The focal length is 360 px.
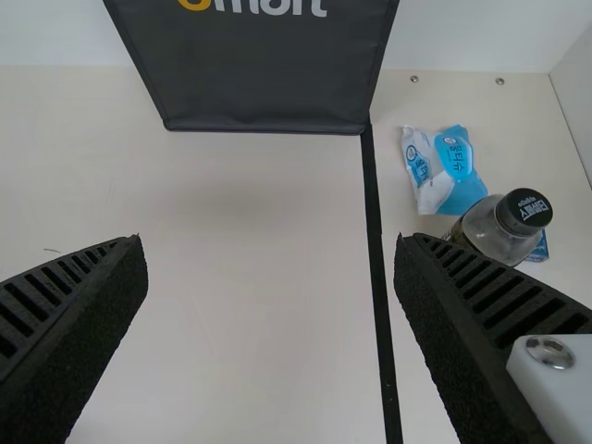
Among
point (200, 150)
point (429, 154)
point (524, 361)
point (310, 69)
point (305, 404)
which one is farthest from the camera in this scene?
point (200, 150)

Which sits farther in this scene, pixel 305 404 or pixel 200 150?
pixel 200 150

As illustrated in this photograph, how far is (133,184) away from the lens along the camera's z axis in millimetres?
494

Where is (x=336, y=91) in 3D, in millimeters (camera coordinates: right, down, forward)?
(50, -167, 464)

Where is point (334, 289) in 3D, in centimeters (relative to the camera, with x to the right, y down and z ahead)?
(4.5, 8.1, 44.0)

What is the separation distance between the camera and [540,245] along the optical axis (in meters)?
0.448

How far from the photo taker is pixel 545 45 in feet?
1.799

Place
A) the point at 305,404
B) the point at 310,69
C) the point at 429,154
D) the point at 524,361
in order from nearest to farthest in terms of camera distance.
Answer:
the point at 524,361, the point at 305,404, the point at 310,69, the point at 429,154

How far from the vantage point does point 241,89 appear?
461 mm

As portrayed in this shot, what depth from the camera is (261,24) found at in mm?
377

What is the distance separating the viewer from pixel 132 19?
37.1 centimetres

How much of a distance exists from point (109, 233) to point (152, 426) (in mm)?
236

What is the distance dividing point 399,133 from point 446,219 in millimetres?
148

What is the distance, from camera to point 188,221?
18.62 inches

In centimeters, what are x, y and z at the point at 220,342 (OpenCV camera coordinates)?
(-8.6, 13.7, 41.1)

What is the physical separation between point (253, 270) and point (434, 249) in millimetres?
359

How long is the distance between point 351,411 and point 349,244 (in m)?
0.190

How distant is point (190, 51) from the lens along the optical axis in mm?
407

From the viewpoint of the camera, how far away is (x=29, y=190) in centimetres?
48.8

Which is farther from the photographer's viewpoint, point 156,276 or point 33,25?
point 33,25

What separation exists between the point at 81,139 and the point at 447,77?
1.879ft

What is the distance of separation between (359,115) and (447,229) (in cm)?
19.6
